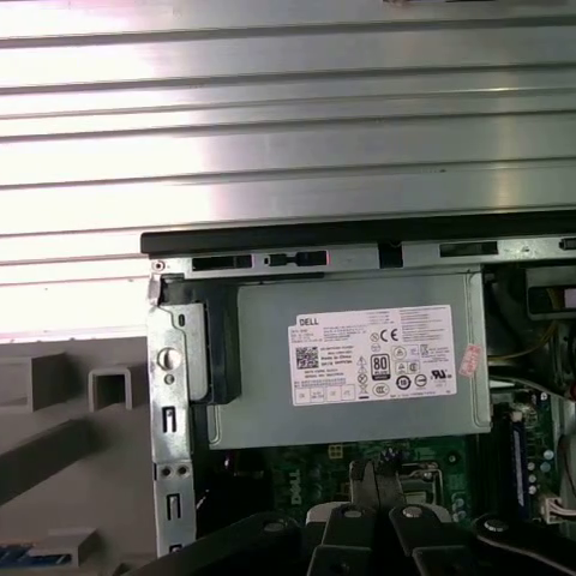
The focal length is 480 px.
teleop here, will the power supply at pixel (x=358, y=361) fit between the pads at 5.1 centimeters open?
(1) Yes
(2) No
(2) No
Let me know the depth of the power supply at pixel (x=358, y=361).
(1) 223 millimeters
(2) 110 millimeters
(1) 223 millimeters
